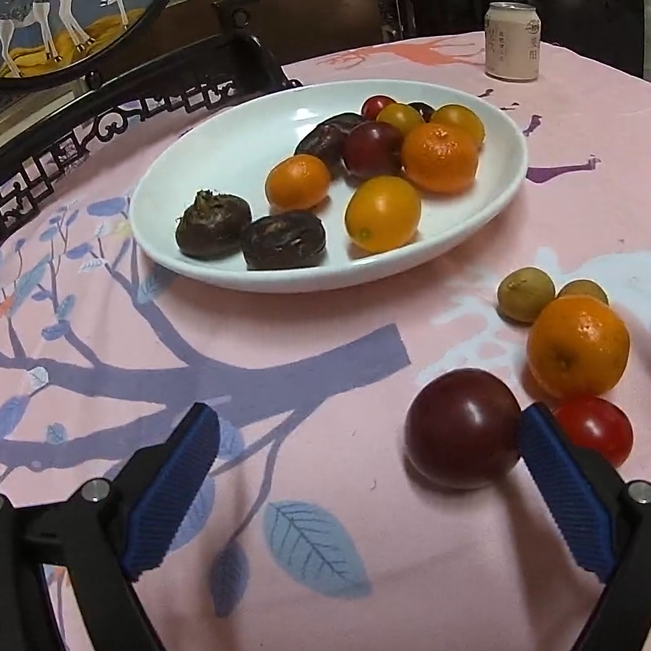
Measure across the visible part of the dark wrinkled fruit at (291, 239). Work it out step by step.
Physical size: about 3.9 cm
Edges: (242, 244), (325, 236)
Size in pixels = sqrt((325 - 242)^2 + (244 - 236)^2) = 83 px
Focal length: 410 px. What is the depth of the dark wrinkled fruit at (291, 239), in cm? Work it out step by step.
Depth = focal length * physical size / size in pixels = 410 * 3.9 / 83 = 19.3 cm
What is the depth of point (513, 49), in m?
0.374
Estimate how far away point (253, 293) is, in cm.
20.7
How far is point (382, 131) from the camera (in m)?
0.235
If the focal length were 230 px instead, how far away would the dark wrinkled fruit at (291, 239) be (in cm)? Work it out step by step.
Depth = focal length * physical size / size in pixels = 230 * 3.9 / 83 = 10.8 cm
